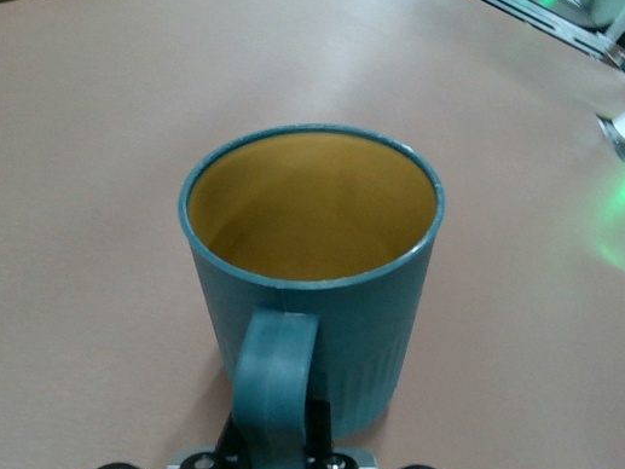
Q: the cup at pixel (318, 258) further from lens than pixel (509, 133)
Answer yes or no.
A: no
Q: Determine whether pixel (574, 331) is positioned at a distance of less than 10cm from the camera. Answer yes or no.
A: no
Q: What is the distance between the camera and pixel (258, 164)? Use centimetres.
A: approximately 16.8cm
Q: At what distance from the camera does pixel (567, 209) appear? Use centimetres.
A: approximately 47.4cm
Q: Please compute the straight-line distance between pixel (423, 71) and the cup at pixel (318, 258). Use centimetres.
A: approximately 52.3cm
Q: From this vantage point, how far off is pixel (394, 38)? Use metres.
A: approximately 0.719m
